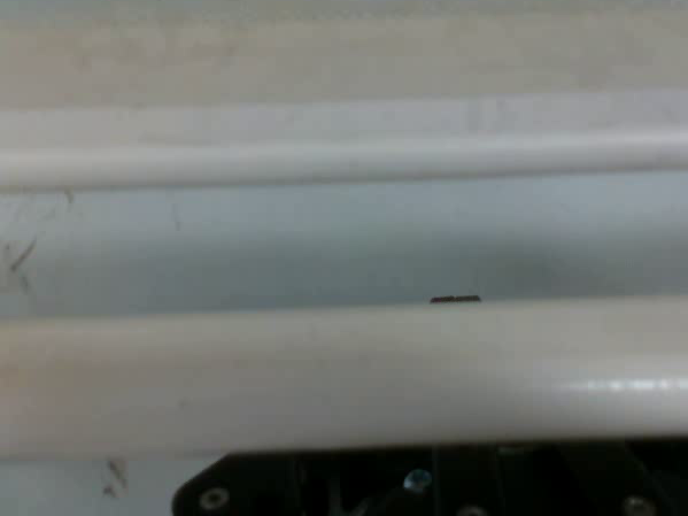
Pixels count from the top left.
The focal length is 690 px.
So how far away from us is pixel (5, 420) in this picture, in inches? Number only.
3.7
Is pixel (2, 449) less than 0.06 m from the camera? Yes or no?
no
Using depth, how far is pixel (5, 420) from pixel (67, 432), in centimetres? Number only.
0.8
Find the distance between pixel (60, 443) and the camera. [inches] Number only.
3.8
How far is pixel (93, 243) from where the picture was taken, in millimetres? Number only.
247
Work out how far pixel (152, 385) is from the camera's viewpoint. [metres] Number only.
0.096
